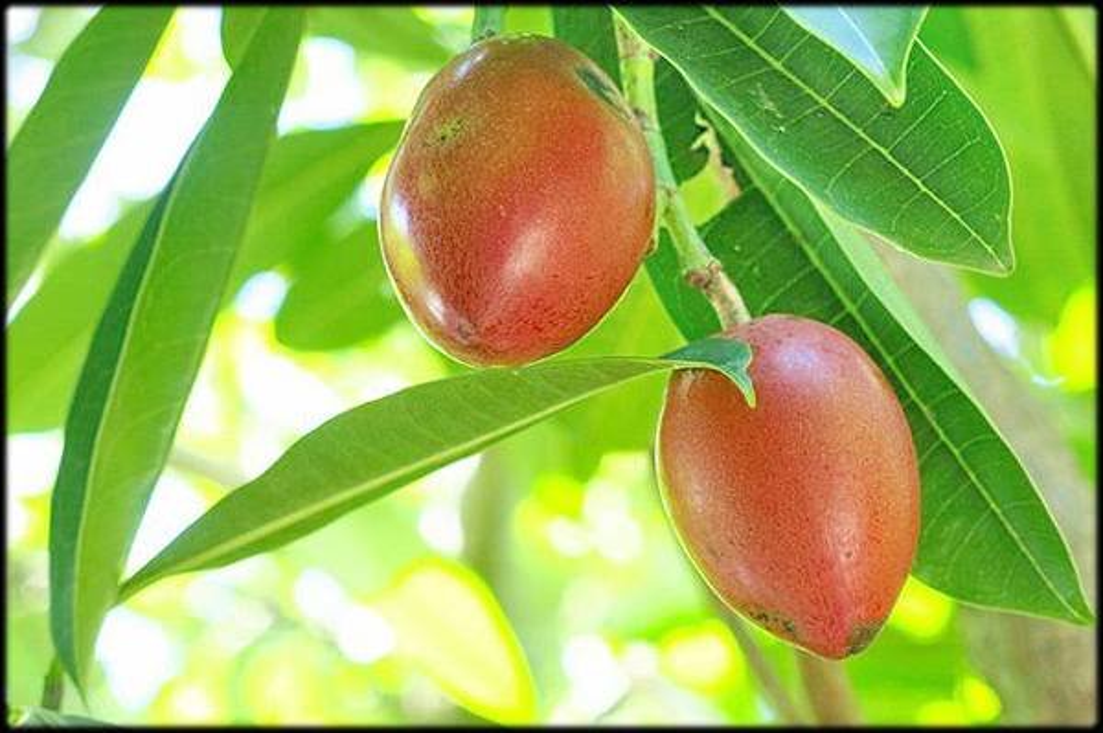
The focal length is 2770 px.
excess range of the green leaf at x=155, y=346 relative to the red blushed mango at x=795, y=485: 110 millimeters.
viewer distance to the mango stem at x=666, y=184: 748 millimeters.
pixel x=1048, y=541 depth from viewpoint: 749 millimeters.
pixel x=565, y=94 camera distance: 692 millimeters.
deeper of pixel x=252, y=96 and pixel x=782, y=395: Pixel x=252, y=96.
